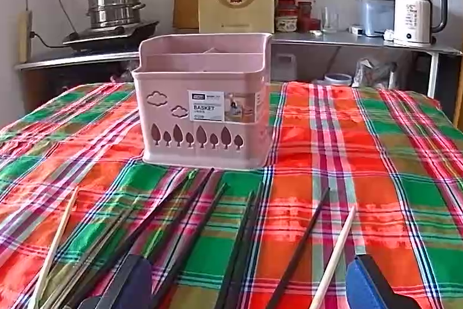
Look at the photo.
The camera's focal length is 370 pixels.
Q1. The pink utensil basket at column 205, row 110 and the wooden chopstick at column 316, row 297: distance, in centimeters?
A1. 23.5 centimetres.

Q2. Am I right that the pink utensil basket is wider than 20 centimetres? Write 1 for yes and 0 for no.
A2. 0

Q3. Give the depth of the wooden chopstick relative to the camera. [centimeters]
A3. 23.9 centimetres.

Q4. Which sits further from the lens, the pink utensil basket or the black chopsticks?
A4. The pink utensil basket.

